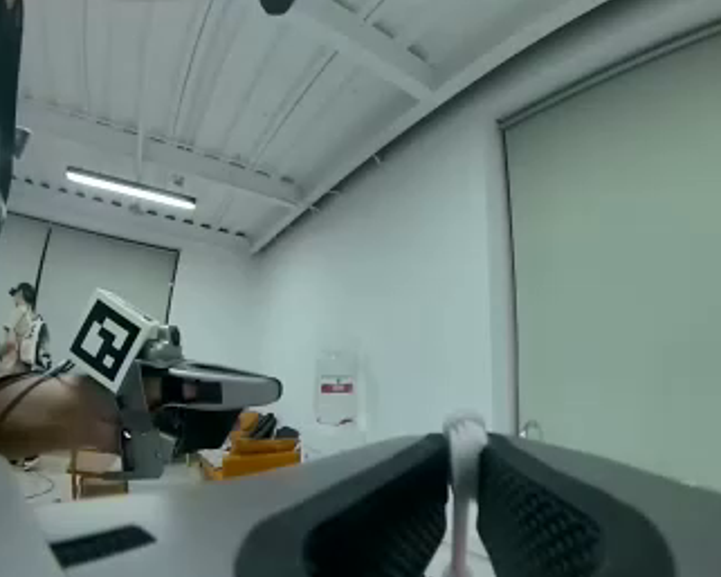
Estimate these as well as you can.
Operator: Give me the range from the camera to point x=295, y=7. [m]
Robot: 1.27 metres
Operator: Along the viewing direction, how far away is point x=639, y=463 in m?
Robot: 0.86 metres
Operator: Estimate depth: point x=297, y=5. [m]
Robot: 1.28 metres
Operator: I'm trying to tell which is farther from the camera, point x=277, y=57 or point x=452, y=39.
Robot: point x=277, y=57
